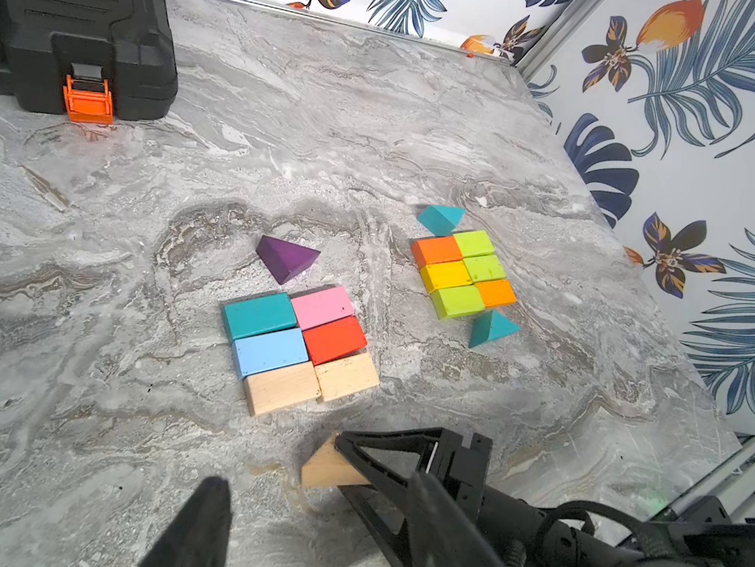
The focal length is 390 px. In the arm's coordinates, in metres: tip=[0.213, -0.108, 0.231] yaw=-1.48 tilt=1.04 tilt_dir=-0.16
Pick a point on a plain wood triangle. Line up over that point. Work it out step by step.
Plain wood triangle: pixel (327, 468)
Spot straight below the gripper: (198, 511)
Error right in the picture ≈ 0.090 m
Error up in the picture ≈ 0.027 m
Picture right, in the arm's axes = (cos(yaw), sin(yaw)) = (cos(-1.48), sin(-1.48)) = (0.091, -0.996)
Picture up, in the arm's axes = (-sin(yaw), cos(yaw)) = (0.996, 0.091)
Move = error right × picture right + error up × picture up = 0.090 × (0.091, -0.996) + 0.027 × (0.996, 0.091) = (0.035, -0.087) m
New position = tip + move = (0.213, -0.108) + (0.035, -0.087) = (0.248, -0.195) m
Length of the move = √(0.035² + (-0.087)²) = 0.094 m
Lined up already (within 0.02 m)? 0.094 ≥ 0.02, so no
